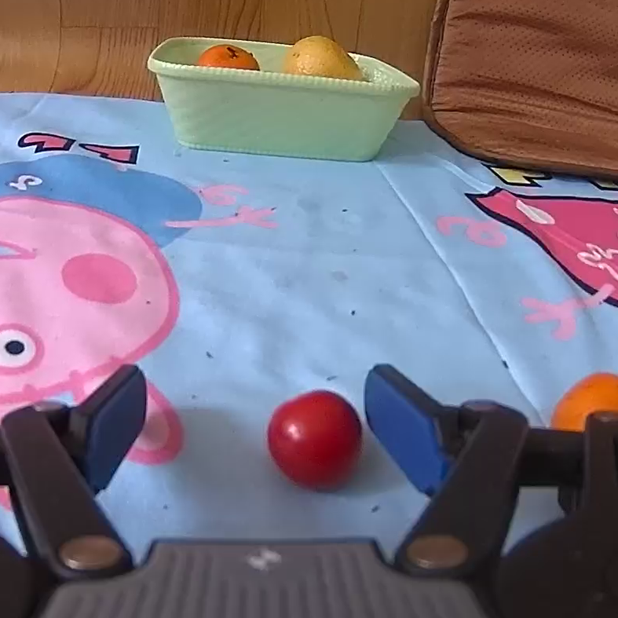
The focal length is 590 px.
The span of the small round red fruit from edge to edge is 1 inch.
From the lens, the small round red fruit is about 6 inches away.
